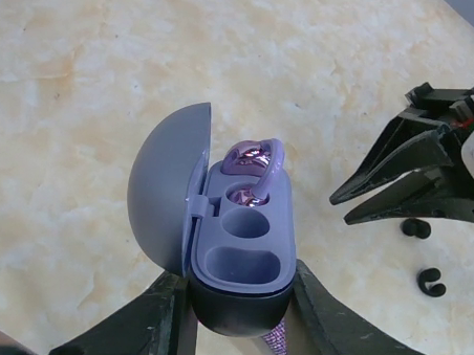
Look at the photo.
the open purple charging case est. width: 1.8 inches
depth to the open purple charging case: 4.6 inches
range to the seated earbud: 5.5 inches
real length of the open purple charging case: 2.5 inches
